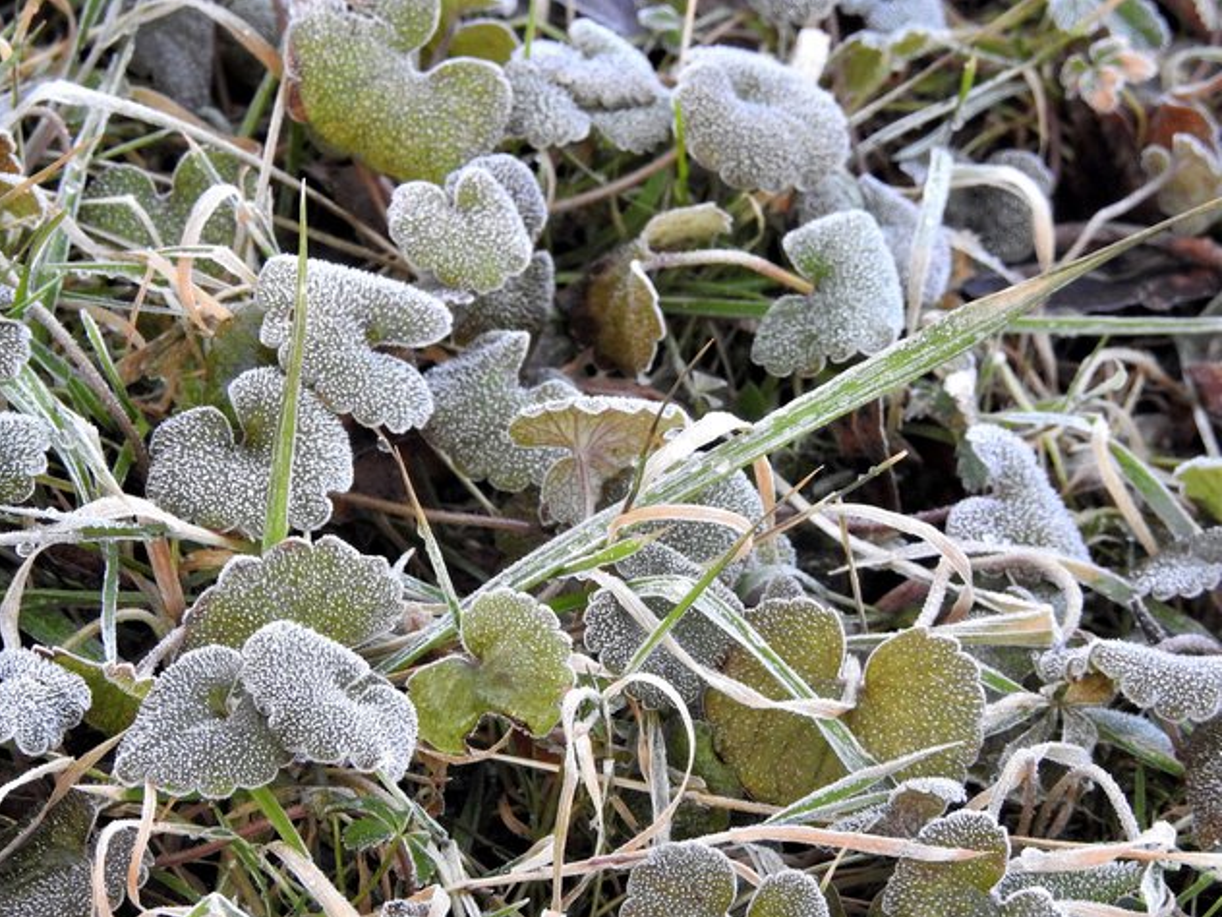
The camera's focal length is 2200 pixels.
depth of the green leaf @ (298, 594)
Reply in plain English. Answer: Along the camera's viewing axis, the green leaf @ (298, 594) is 26.2 centimeters out.
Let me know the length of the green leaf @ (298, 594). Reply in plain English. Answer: Measured end to end, the green leaf @ (298, 594) is approximately 2.5 centimeters.
